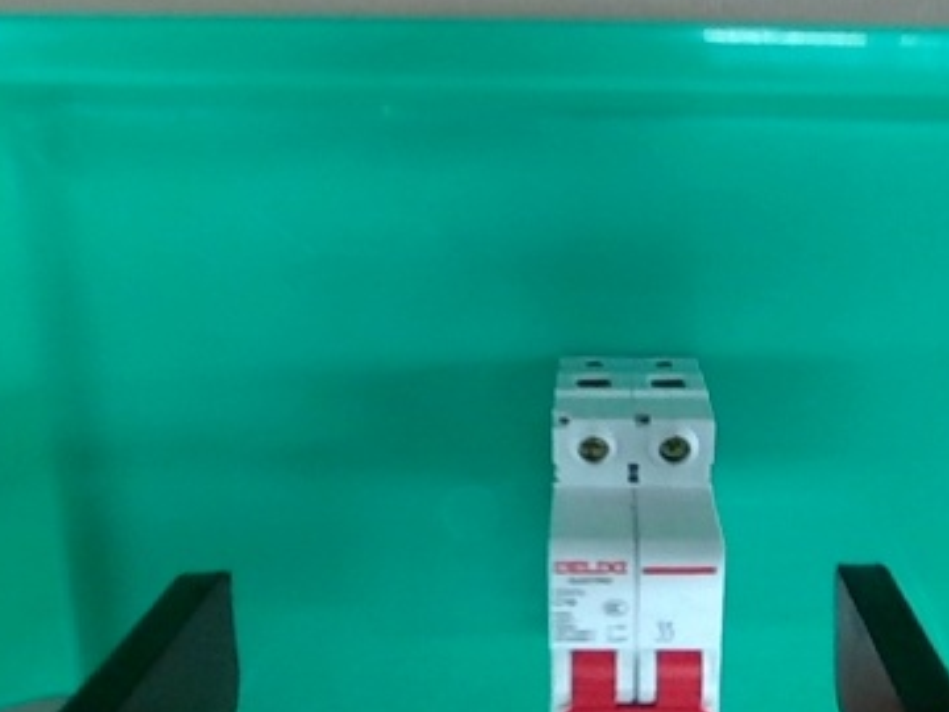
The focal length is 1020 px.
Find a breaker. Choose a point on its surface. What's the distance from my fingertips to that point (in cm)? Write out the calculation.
Where the fingertips would meet: pixel (534, 586), depth ≈ 16.4 cm
Breaker: pixel (639, 544), depth ≈ 20.6 cm
Forward = object depth - fingertip depth = 20.6 - 16.4 = 4.2 cm
Right of the fingertips ≈ 1.8 cm
Down from the fingertips ≈ 0.7 cm
Total distance = √(forward² + right² + down²) = √(4.2² + 1.8² + 0.7²) = 4.6 cm
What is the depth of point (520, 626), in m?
0.284
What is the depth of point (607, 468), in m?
0.225
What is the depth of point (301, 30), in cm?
21.6
